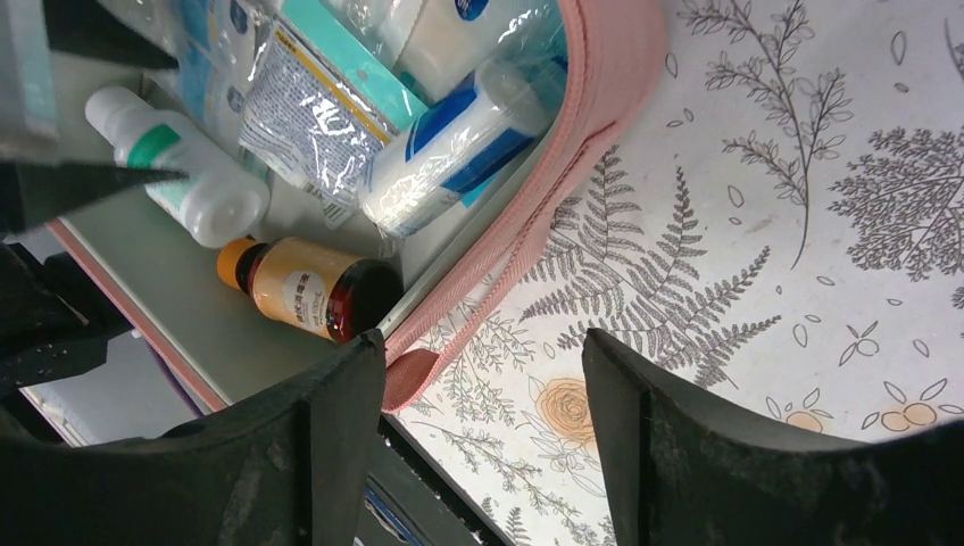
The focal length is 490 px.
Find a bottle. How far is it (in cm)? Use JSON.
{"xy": [215, 201], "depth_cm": 24.6}
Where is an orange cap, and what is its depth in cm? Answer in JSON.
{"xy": [229, 256], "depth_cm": 26.3}
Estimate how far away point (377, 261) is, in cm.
23.8
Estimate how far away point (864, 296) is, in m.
0.17
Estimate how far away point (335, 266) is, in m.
0.23
